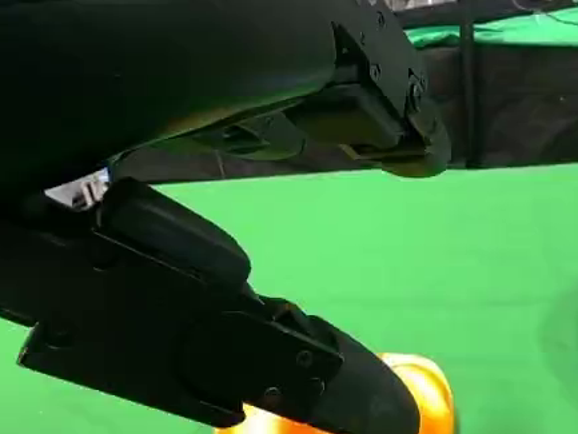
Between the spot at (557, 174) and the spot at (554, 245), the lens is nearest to the spot at (554, 245).
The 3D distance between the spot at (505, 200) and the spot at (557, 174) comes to 0.081m.
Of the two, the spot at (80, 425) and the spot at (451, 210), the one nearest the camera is the spot at (80, 425).
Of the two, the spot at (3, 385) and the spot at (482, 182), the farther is the spot at (482, 182).
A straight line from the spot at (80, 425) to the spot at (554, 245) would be 0.337m long.
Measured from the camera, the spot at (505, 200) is 0.466m away.
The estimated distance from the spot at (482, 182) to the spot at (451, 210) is 0.073m.
